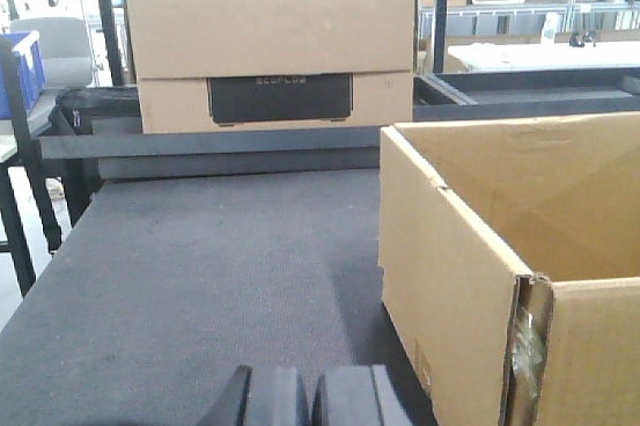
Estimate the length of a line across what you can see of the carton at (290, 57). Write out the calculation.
Real size ≈ 49.8 cm
Edges: (135, 63), (414, 54)
Size in pixels = √((414 − 135)² + (63 − 54)²) = 279 px
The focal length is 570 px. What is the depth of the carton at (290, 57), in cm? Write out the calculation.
Distance from the camera = focal length × real size / size in pixels = 570 × 49.8 / 279 = 101.7 cm
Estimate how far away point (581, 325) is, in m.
0.279
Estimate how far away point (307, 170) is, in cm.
107.6
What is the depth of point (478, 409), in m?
0.357
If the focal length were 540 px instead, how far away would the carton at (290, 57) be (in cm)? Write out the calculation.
Distance from the camera = focal length × real size / size in pixels = 540 × 49.8 / 279 = 96.4 cm
